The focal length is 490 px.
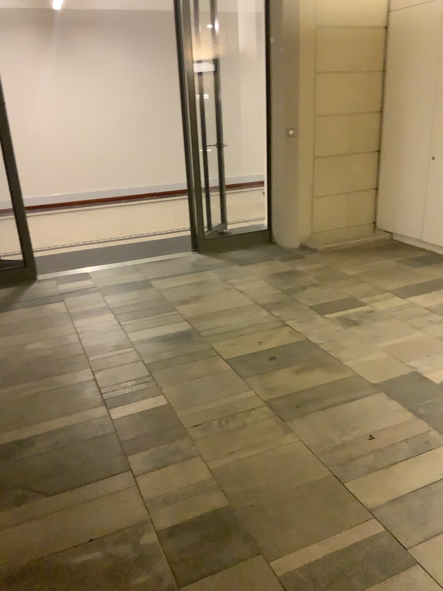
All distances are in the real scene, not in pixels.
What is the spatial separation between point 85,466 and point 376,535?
1219 mm

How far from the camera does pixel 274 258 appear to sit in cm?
493

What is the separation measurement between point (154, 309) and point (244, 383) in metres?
1.29

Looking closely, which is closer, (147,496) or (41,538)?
(41,538)

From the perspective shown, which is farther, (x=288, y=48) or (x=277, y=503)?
(x=288, y=48)

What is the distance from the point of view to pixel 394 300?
373 centimetres

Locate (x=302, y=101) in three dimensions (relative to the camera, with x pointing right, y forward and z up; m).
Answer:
(0.80, 4.79, 1.83)

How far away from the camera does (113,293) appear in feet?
13.7

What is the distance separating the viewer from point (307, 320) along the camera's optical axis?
348 cm

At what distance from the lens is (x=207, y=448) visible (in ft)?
7.32

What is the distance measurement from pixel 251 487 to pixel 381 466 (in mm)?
557

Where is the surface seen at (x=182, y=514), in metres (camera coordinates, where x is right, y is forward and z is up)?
(-0.15, 1.86, -0.86)

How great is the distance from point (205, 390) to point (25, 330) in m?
1.60

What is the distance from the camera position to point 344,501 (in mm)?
1895

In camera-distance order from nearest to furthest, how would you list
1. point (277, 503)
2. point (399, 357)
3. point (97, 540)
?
point (97, 540)
point (277, 503)
point (399, 357)

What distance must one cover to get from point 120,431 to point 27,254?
2751 millimetres

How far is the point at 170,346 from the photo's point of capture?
3207mm

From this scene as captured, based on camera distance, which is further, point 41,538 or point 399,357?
point 399,357

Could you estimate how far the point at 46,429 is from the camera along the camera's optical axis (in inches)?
94.9

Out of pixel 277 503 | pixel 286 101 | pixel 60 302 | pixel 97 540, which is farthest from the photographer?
pixel 286 101

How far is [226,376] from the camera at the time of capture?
2.83 meters

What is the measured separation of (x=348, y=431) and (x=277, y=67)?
13.0ft

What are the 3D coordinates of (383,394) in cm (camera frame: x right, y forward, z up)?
(85, 256, -55)
